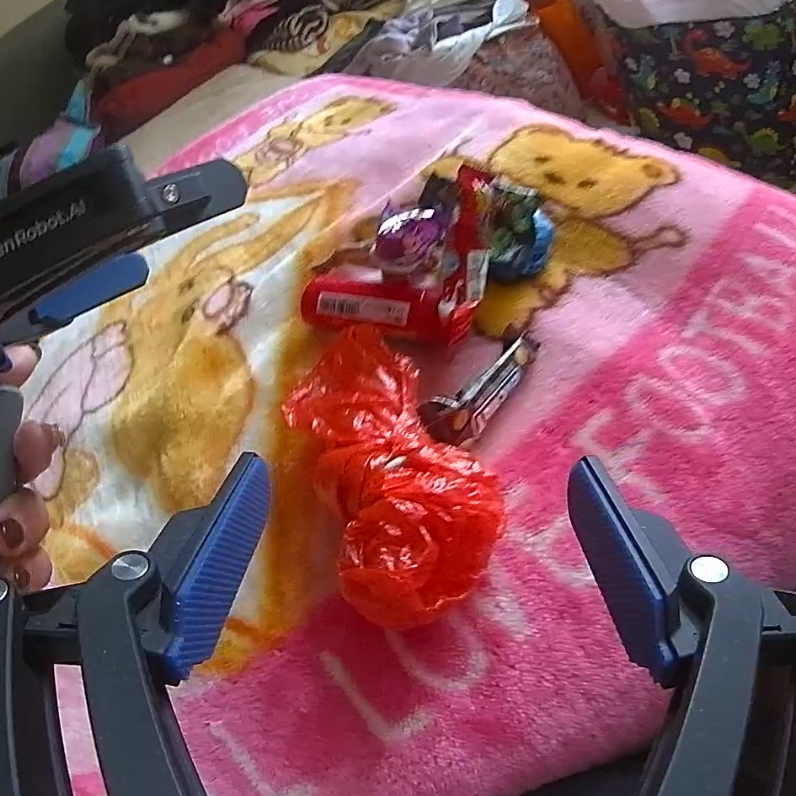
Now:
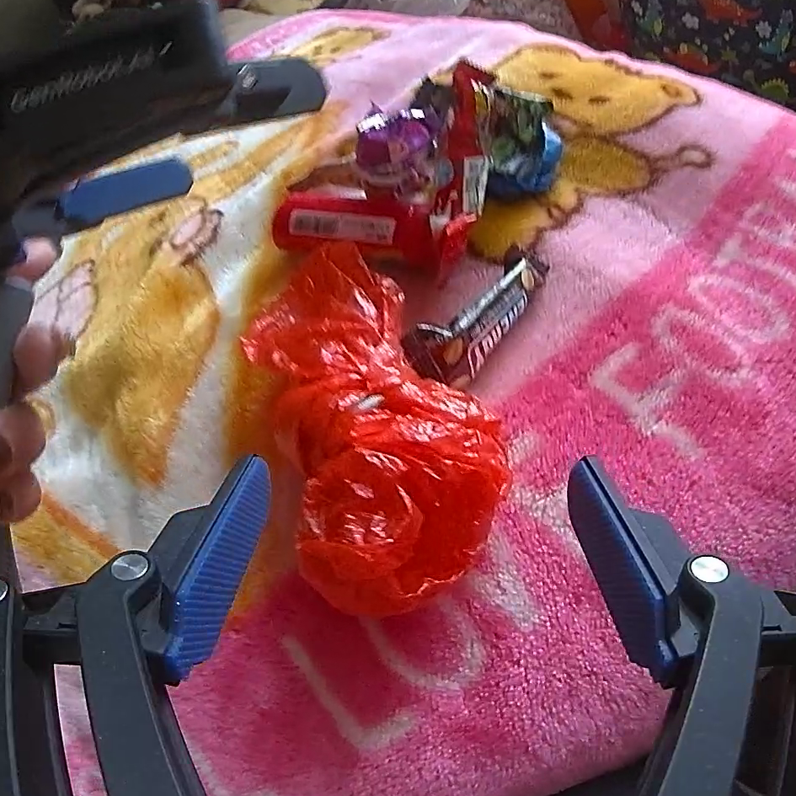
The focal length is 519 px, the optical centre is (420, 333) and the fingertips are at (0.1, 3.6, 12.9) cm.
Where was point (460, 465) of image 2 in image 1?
[466, 510]
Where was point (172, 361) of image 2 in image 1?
[213, 422]
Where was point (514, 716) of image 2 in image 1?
[511, 711]
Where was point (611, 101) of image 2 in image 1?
[598, 184]
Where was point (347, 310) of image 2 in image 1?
[372, 385]
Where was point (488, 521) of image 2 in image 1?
[488, 553]
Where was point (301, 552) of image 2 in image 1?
[343, 578]
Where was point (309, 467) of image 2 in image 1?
[347, 512]
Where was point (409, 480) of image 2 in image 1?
[428, 521]
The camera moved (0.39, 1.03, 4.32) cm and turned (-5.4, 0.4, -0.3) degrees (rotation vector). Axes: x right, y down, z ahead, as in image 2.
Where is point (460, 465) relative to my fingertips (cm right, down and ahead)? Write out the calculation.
Match in image 1: (466, 510)
Lens distortion: small
Without the rotation = (466, 510) rotated by (5.4, -0.4, 0.3) degrees = (460, 457)
Disparity in y = 457 − 465 = -8 px, too small to triangulate
Estimated depth ≈ 13.1 cm
Right of the camera = (x − centre x) × depth / focal length = (460 − 420) × 13.1 / 519 = 1.0 cm
Down from the camera = (y − centre y) × depth / focal length = (465 − 333) × 13.1 / 519 = 3.3 cm
From the fingertips = (right, down, depth) − fingertips = (1.0, 3.3, 13.1) − (0.1, 3.6, 12.9) = (0.9, -0.3, 0.2) cm
Between the fingers? yes
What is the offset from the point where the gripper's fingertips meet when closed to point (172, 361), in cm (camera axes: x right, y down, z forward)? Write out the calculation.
Match in image 1: (213, 422)
Lens distortion: too large to triangulate
Estimated depth ≈ 24.2 cm
Right of the camera ≈ -12.6 cm
Down from the camera ≈ 1.5 cm
From the fingertips = (right, down, depth) − fingertips = (-12.6, 1.5, 24.2) − (0.1, 3.6, 12.9) = (-12.7, -2.1, 11.3) cm
Between the fingers? no
